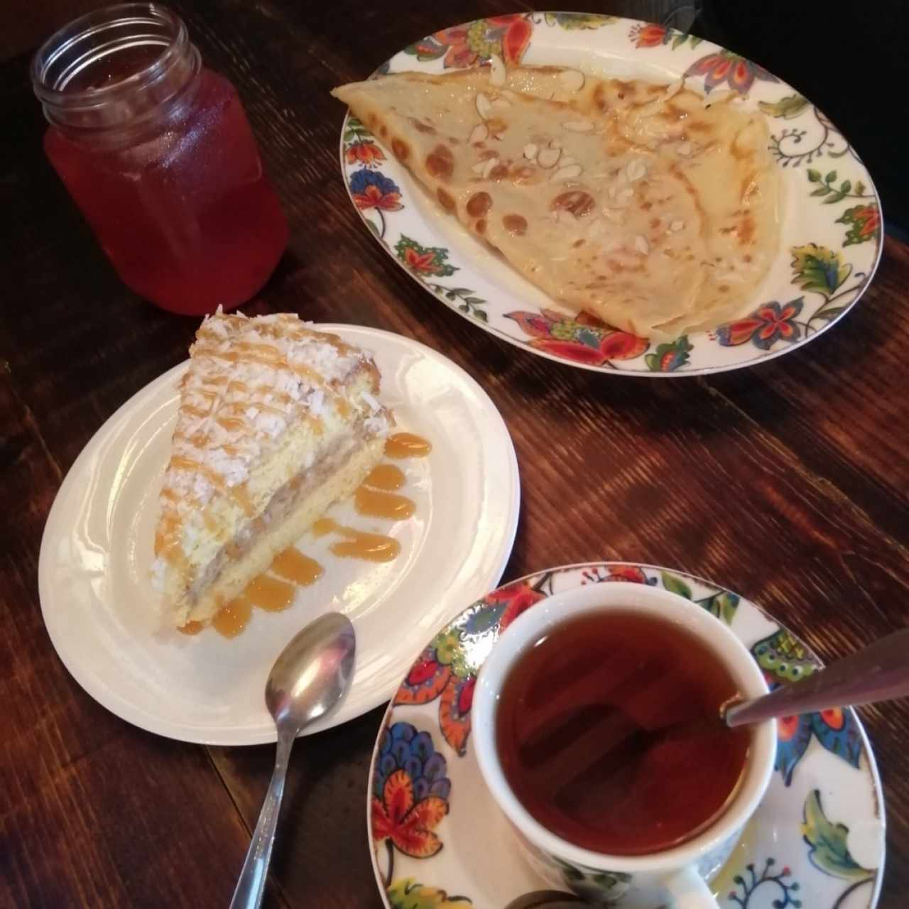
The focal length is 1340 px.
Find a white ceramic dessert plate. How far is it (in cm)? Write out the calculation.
Position in the image: (358, 590)
Edge pixels: (52, 637), (515, 474)
Apparent size = sqrt((515 - 52)**2 + (637 - 474)**2) = 491 px
Physical size ~ 17.5 cm
Depth = focal length * physical size / apparent size = 1340 * 17.5 / 491 = 47.8 cm
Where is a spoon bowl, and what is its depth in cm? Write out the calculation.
Position in the image: (312, 672)
Edge pixels: (278, 727), (346, 616)
Apparent size = sqrt((346 - 278)**2 + (727 - 616)**2) = 130 px
Physical size ~ 4.3 cm
Depth = focal length * physical size / apparent size = 1340 * 4.3 / 130 = 44.3 cm
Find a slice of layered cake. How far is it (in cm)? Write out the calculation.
Position in the image: (258, 452)
Edge pixels: (171, 621), (321, 331)
Apparent size = sqrt((321 - 171)**2 + (621 - 331)**2) = 326 px
Physical size ~ 12.0 cm
Depth = focal length * physical size / apparent size = 1340 * 12.0 / 326 = 49.3 cm
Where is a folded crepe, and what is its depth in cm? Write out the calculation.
Position in the image: (594, 184)
Edge pixels: (336, 90), (773, 253)
Apparent size = sqrt((773 - 336)**2 + (253 - 90)**2) = 466 px
Physical size ~ 20.9 cm
Depth = focal length * physical size / apparent size = 1340 * 20.9 / 466 = 60.1 cm
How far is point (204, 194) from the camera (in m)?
0.528
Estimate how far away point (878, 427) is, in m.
0.492
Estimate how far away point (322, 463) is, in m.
0.511
